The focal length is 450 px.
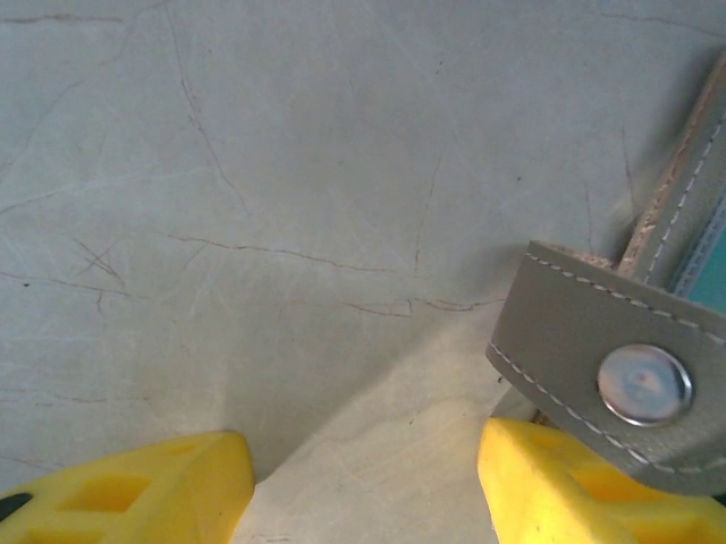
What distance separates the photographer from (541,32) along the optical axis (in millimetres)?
71

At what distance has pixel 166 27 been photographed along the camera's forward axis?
0.068 m

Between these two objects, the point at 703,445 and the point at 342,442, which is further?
the point at 342,442

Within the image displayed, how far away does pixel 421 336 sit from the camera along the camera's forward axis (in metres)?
0.083

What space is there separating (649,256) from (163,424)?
0.096 meters

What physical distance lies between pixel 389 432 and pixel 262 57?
0.235ft

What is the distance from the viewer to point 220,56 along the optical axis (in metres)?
0.070

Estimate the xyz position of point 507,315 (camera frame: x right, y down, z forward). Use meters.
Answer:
(0.024, 0.007, 0.072)

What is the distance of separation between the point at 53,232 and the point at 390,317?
60 millimetres

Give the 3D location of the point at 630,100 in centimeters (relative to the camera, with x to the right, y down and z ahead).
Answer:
(4.6, -2.9, 7.4)

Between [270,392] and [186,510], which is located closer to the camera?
[186,510]

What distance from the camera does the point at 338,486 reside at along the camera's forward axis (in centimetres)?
9.1

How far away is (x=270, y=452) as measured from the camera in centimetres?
8.9

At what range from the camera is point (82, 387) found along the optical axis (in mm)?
83

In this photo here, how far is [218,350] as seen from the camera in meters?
0.082

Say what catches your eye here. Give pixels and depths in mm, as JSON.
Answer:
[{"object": "table", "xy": [284, 170], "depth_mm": 75}]
